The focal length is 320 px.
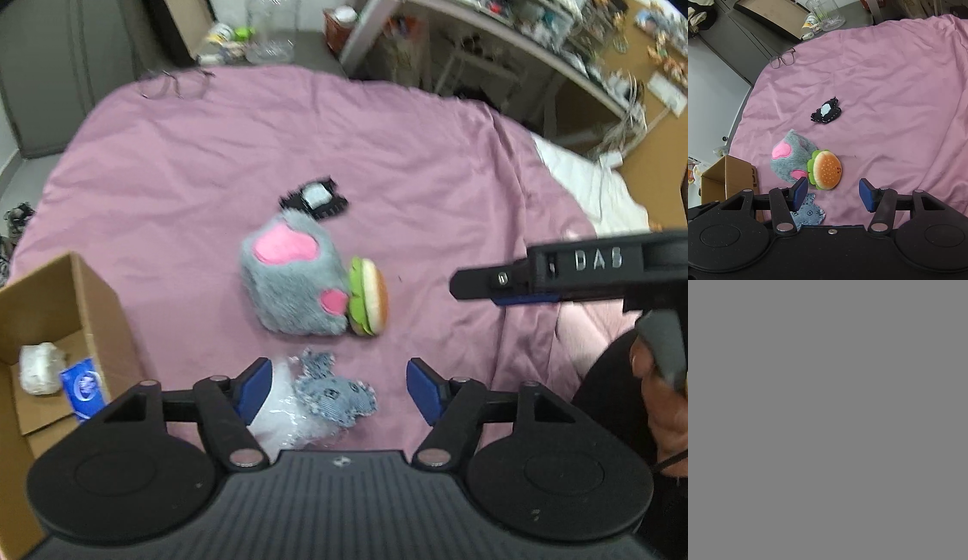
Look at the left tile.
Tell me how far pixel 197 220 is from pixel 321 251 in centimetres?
15.4

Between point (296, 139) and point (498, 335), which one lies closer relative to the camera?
point (498, 335)

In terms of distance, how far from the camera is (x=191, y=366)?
230 mm

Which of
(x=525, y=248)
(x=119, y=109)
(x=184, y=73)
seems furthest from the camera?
(x=184, y=73)

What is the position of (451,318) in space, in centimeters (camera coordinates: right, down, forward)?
(10.3, 2.9, 28.5)

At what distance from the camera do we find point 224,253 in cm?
28.4

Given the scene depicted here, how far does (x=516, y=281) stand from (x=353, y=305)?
0.423ft

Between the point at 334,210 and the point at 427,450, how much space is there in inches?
11.31

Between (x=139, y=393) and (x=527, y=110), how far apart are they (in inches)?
59.35

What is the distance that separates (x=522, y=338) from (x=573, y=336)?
0.10 metres

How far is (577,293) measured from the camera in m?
0.10

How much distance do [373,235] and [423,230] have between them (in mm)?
58

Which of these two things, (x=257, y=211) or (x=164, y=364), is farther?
(x=257, y=211)

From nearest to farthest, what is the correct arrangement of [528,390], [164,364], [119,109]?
[528,390]
[164,364]
[119,109]

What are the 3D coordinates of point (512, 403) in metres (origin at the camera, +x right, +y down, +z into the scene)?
(0.052, 0.035, 0.082)

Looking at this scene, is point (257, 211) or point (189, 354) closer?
point (189, 354)

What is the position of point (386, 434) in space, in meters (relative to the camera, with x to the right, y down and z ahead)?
(0.036, 0.114, 0.227)

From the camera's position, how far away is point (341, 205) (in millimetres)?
329

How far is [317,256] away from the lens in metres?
0.22

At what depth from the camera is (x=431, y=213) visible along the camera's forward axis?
13.93 inches

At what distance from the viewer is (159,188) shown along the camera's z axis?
0.31 meters

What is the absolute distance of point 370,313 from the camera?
23.7cm

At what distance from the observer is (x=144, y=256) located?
26.5 cm
